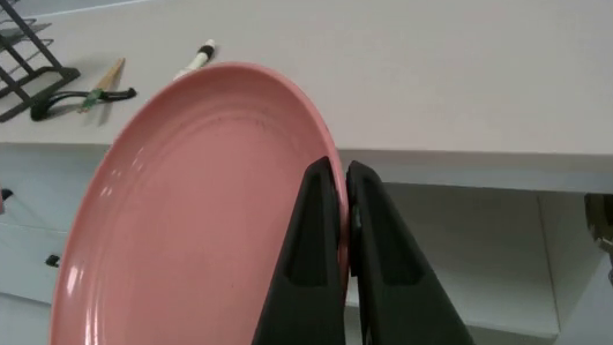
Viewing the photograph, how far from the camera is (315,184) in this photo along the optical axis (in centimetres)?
10.9

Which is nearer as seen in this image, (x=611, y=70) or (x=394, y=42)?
(x=611, y=70)

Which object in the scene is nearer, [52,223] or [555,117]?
[555,117]

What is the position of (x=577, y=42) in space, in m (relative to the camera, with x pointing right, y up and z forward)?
(0.291, 0.140, 0.397)

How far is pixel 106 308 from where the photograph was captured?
17.2 centimetres

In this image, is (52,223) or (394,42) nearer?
(394,42)

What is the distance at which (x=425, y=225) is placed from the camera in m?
0.688

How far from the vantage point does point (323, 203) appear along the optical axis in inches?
3.96

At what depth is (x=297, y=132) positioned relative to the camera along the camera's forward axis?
0.457 ft

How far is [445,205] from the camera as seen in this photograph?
709mm

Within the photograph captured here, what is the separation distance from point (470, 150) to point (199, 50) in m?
0.433

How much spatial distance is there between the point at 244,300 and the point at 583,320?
500 mm

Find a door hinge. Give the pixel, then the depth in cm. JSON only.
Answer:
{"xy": [608, 248], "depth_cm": 36.5}

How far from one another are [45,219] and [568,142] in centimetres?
81.9

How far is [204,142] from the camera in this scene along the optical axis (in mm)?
169

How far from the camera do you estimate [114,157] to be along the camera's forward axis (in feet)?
0.584

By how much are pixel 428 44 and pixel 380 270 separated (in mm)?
442

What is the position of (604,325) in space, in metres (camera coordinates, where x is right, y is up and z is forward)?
(0.330, -0.170, 0.402)
